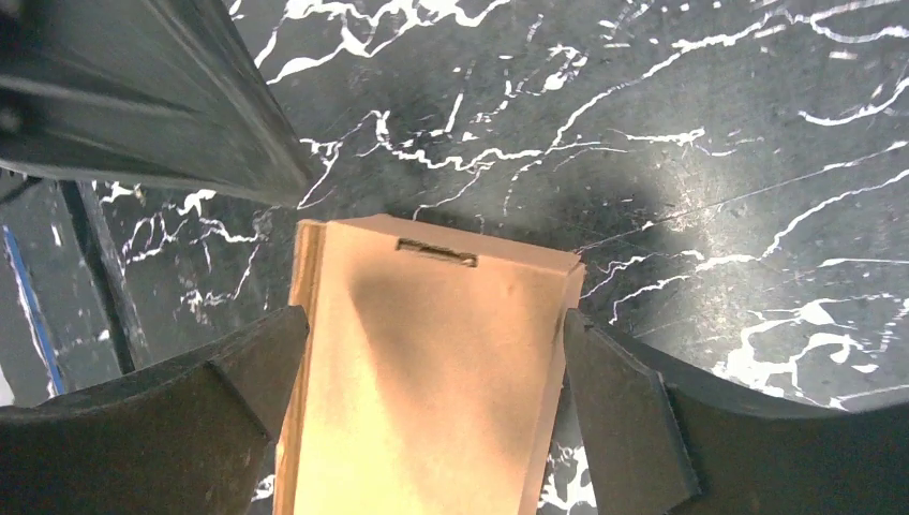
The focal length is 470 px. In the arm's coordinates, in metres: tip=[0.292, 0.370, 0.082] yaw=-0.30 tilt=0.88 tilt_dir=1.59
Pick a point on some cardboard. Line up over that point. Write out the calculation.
Cardboard: at (436, 303)
Going straight down, the gripper lands at: (445, 311)
Gap right in the image: about -0.003 m
Gap up in the image: about 0.002 m
Image right, in the arm's axes = (cos(yaw), sin(yaw)) = (cos(-0.30), sin(-0.30)) = (0.955, -0.296)
Image up, in the arm's axes = (-sin(yaw), cos(yaw)) = (0.296, 0.955)
Move = gap right * image right + gap up * image up = -0.003 * (0.955, -0.296) + 0.002 * (0.296, 0.955) = (-0.002, 0.003) m
New position = tip + move = (0.292, 0.370) + (-0.002, 0.003) = (0.290, 0.373) m
Distance to move = sqrt((-0.002)^2 + 0.003^2) = 0.004 m
Lined up already (within 0.02 m)? 0.004 < 0.02, so yes
